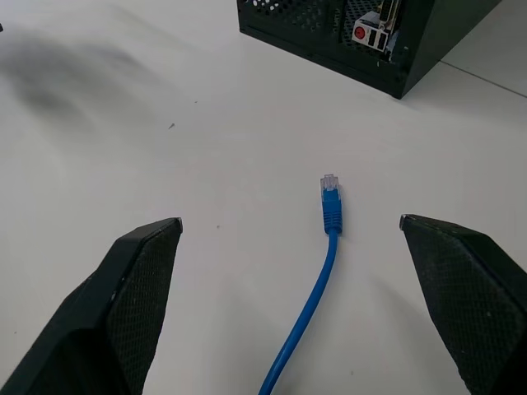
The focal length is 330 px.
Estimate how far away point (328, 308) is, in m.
0.155
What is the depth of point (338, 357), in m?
0.139
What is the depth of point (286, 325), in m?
0.152
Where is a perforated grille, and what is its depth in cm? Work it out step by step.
Position in the image: (136, 316)
Edge pixels: (122, 370), (156, 235)
Size in pixels = sqrt((156 - 122)^2 + (370 - 235)^2) = 139 px
Actual size ≈ 3.0 cm
Distance = focal length * actual size / size in pixels = 330 * 3.0 / 139 = 7.1 cm
